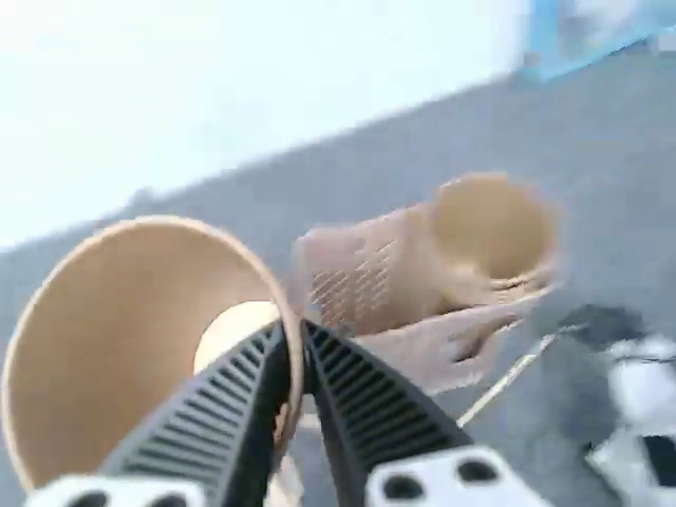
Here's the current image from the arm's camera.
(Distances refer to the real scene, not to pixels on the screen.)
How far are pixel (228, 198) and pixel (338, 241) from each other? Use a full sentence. The distance of pixel (228, 198) from pixel (338, 241) is about 0.215 m.
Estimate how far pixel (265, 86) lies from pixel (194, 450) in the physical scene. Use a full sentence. As the crow flies, pixel (194, 450) to pixel (265, 86) is 0.461 m.
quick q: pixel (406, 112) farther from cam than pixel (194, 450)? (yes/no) Yes.
